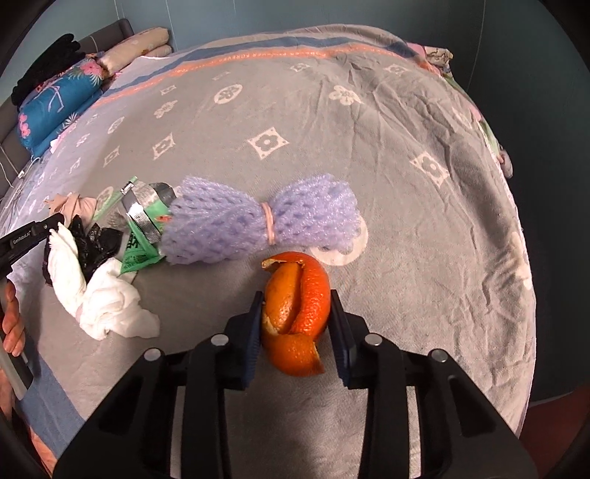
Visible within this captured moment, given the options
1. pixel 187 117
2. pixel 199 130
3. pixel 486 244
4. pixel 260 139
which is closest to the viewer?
pixel 486 244

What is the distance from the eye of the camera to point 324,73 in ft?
0.885

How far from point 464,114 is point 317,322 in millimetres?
300

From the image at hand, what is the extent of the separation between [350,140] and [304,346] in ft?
0.604

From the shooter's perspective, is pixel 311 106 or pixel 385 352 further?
pixel 311 106

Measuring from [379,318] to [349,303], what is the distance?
21 millimetres

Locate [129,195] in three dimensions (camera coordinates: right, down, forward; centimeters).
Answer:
(-12.7, -3.3, 13.7)

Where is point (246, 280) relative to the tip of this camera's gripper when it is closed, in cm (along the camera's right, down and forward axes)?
(-3.3, -1.0, 1.3)

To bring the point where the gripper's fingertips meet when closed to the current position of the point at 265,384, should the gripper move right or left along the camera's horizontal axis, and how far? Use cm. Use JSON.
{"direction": "left", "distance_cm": 1.8}

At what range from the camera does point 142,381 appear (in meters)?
0.051

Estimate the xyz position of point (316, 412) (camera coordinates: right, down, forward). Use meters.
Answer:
(0.011, 0.094, 0.096)

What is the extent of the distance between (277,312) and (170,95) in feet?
1.443

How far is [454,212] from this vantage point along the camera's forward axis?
15.2cm

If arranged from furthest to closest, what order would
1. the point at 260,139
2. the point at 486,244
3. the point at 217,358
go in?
the point at 260,139
the point at 486,244
the point at 217,358

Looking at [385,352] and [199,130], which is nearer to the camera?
[385,352]

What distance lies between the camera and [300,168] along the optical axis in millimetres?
189

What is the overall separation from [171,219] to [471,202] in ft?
0.782

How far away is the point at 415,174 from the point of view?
0.174m

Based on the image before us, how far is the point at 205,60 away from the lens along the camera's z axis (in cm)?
40.2

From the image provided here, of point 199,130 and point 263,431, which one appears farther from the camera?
point 199,130

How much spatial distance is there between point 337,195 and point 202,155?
16.3 cm

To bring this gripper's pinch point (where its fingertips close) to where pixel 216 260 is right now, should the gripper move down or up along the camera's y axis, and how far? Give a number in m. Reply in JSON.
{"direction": "up", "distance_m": 0.023}

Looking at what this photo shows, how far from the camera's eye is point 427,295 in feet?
0.408

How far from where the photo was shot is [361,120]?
210 millimetres

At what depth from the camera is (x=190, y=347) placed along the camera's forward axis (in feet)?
0.394

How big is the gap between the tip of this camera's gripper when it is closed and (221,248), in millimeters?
55

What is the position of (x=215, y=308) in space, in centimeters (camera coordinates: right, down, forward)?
(-5.1, 4.4, 13.4)
